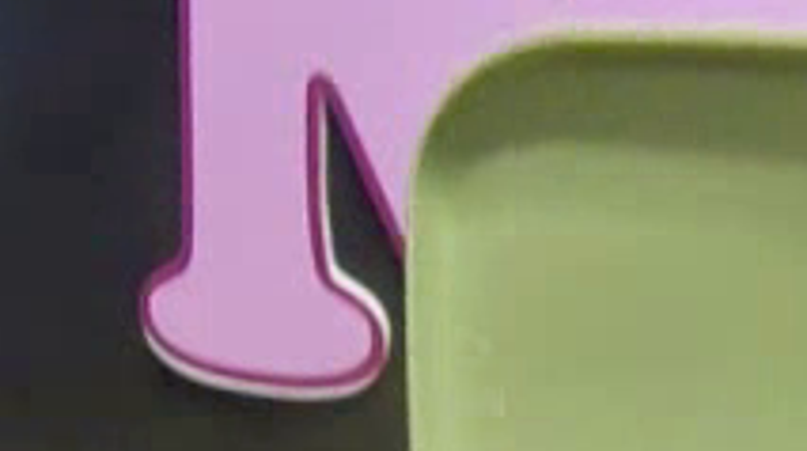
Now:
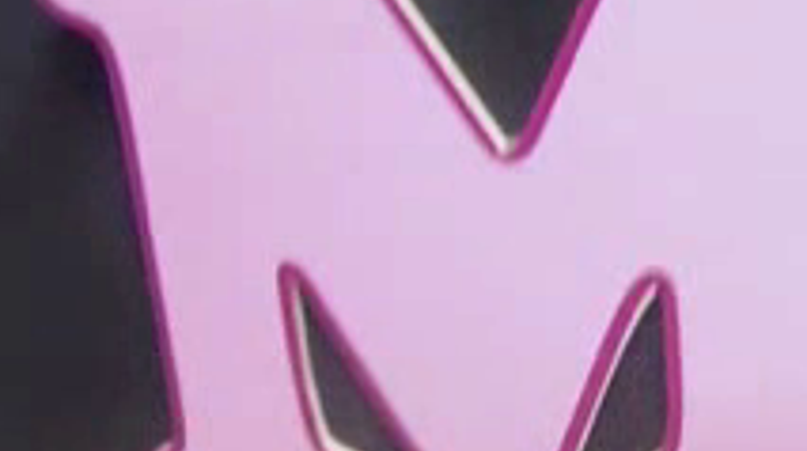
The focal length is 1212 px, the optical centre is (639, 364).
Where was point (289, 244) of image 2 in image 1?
[323, 57]
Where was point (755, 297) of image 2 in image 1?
hidden
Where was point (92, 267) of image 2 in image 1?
[128, 83]
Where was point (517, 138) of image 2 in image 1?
out of view
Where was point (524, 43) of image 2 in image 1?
out of view
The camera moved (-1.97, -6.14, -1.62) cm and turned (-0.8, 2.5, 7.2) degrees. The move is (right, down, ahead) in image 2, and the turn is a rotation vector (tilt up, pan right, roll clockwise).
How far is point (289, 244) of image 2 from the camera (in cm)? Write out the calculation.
Same point in image 1: (323, 57)
Lens distortion: too large to triangulate
Depth by eye ≈ 41.9 cm
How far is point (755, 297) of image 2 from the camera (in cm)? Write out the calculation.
Same point in image 1: hidden, so can't triangulate
Depth by eye ≈ 39.0 cm
